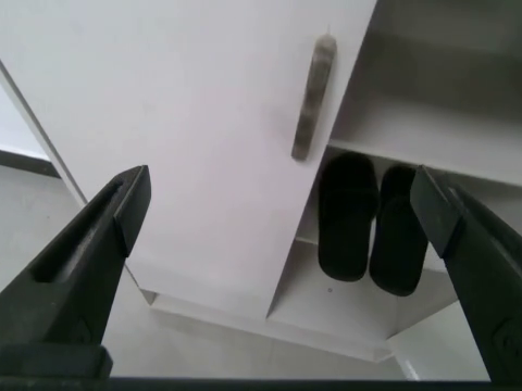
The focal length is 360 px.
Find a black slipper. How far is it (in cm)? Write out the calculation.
Pixel: (349, 193)
Opposite edges: (318, 216), (373, 217)
Apparent size = √((373 - 318)² + (217 - 216)²) = 55 px
Physical size ≈ 7.2 cm
Depth = focal length × physical size / apparent size = 360 × 7.2 / 55 = 47.1 cm
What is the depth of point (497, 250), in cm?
8.3
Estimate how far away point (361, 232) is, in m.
0.47
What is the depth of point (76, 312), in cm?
7.6
